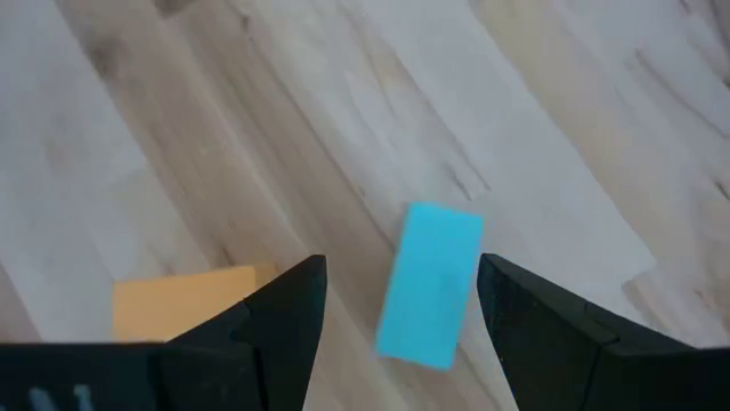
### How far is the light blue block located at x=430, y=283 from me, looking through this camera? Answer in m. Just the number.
0.142

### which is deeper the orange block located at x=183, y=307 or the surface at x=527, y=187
surface at x=527, y=187

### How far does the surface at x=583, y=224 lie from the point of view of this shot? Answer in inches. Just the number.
6.7

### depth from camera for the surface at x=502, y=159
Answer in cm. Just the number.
17.5

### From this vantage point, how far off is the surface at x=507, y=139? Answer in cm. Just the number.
17.6

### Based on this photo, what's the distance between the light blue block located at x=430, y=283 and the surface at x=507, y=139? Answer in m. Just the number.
0.082

